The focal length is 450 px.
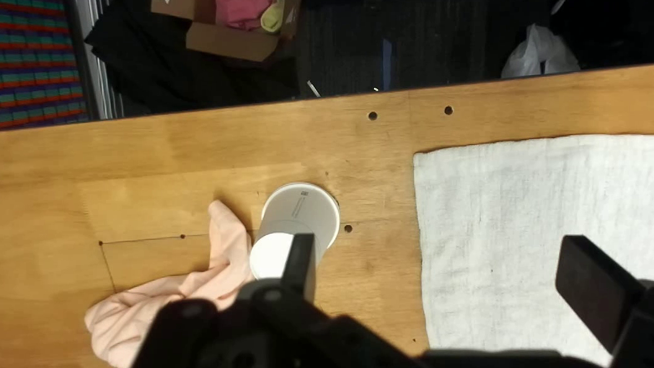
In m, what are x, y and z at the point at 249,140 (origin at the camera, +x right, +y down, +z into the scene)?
(-0.087, -0.049, 0.520)

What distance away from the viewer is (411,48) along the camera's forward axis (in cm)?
139.9

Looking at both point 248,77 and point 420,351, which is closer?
point 420,351

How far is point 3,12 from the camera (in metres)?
1.09

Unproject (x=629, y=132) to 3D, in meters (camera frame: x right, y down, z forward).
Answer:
(0.318, -0.054, 0.462)

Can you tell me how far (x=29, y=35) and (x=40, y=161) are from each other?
31.26 inches

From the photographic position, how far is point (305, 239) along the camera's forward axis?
0.493 feet

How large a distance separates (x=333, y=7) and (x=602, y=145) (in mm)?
1080

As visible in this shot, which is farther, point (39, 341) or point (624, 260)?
point (39, 341)

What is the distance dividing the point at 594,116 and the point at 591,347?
10.92 inches

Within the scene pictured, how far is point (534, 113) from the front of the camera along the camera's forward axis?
468 mm

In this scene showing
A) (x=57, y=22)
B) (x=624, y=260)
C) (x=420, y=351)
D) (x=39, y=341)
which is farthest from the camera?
(x=57, y=22)

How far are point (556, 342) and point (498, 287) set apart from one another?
0.337 ft

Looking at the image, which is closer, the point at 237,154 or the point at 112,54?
the point at 237,154

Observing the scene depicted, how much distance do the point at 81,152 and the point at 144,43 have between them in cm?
85.9

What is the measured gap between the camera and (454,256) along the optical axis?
20.59 inches

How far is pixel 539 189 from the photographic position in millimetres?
488

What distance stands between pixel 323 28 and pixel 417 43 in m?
0.29

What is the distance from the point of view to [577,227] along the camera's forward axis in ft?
1.62

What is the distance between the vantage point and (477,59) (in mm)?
1391

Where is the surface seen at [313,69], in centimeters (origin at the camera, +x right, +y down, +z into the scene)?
(-4.2, -36.0, 143.9)

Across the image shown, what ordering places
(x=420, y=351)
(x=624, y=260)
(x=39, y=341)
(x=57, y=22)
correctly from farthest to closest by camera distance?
(x=57, y=22), (x=39, y=341), (x=420, y=351), (x=624, y=260)

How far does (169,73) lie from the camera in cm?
133.1
